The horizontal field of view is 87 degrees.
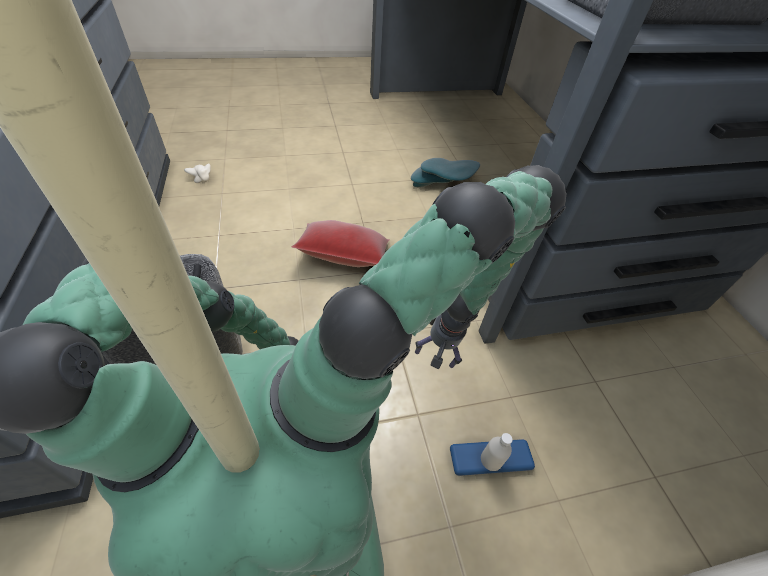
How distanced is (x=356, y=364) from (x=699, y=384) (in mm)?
1723

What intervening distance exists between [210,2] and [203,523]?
3.936 meters

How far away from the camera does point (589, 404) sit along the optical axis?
1.501 m

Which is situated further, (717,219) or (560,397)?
(560,397)

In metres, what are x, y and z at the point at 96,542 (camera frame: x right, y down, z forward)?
(-0.798, 0.706, 1.121)

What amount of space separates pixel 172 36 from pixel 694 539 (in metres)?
4.452

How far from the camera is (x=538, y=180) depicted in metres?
0.579

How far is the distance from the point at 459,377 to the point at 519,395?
228 mm

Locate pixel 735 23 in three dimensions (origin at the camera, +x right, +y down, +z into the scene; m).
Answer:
(0.871, -0.655, 1.001)

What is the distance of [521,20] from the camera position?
296.8 cm

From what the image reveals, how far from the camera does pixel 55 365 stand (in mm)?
408

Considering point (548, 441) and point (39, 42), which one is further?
point (548, 441)

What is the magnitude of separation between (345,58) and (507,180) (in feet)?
12.347

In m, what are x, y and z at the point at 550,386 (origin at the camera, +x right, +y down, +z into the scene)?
(0.635, 0.376, 1.541)

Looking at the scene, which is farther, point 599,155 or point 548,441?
point 548,441

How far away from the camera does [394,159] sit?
2.580 m

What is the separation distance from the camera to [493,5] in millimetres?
2918

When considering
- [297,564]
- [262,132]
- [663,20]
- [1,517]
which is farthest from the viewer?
[262,132]

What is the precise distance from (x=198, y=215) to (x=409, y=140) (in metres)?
1.460

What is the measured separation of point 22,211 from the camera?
105.2 centimetres

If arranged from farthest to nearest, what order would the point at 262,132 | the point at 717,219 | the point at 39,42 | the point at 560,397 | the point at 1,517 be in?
the point at 262,132 > the point at 560,397 > the point at 717,219 > the point at 1,517 > the point at 39,42

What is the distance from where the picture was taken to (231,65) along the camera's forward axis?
344.0 centimetres

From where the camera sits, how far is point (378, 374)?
0.482 m
